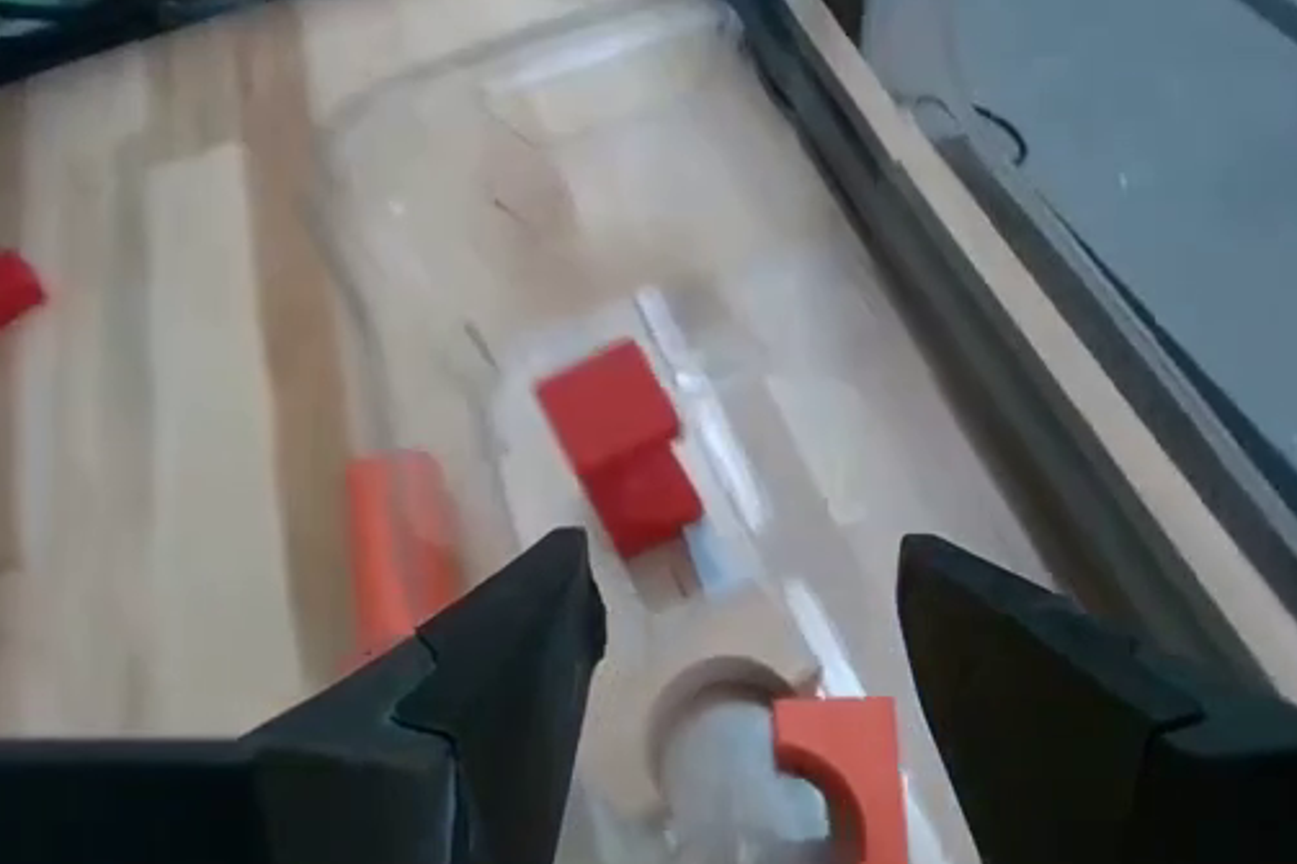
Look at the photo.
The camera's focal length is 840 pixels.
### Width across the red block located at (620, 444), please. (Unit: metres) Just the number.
0.03

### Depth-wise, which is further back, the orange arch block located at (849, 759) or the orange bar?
orange bar

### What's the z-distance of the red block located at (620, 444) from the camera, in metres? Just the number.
0.21

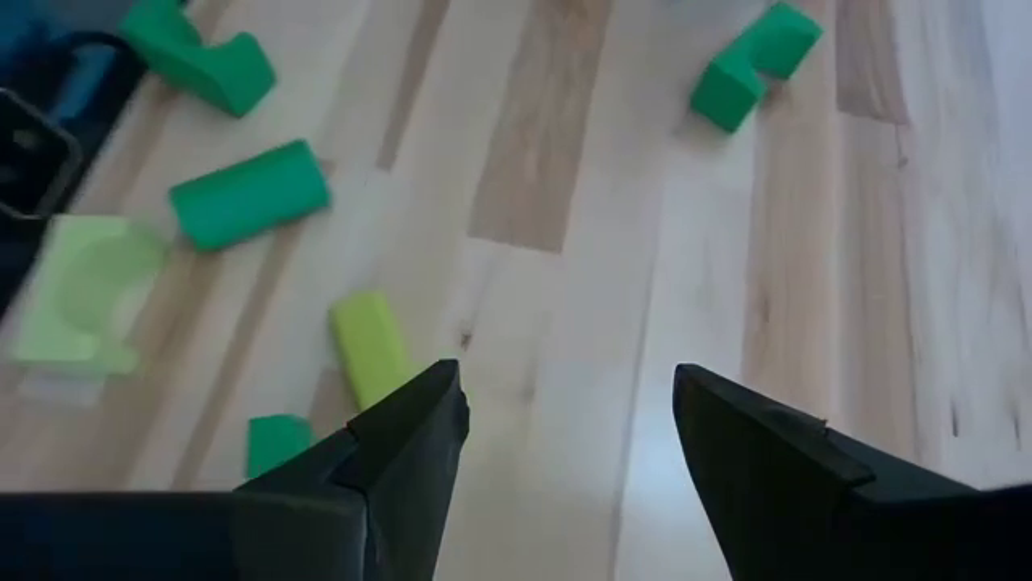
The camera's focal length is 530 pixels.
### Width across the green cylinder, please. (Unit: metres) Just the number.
0.03

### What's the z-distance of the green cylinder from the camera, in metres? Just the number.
0.22

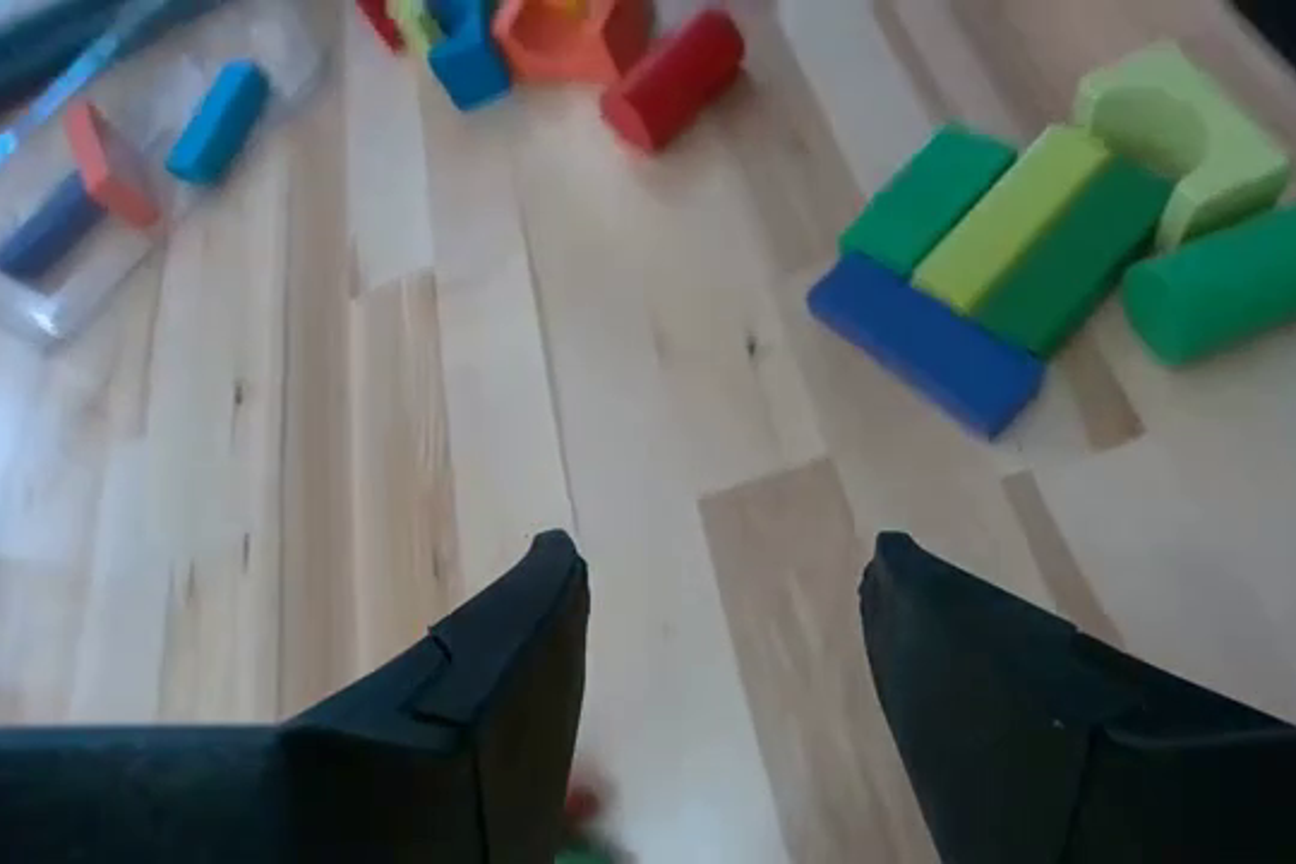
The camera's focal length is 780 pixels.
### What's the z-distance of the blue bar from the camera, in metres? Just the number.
0.24

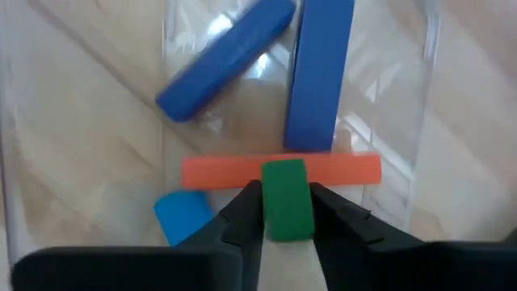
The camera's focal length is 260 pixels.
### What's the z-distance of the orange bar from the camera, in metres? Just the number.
0.12

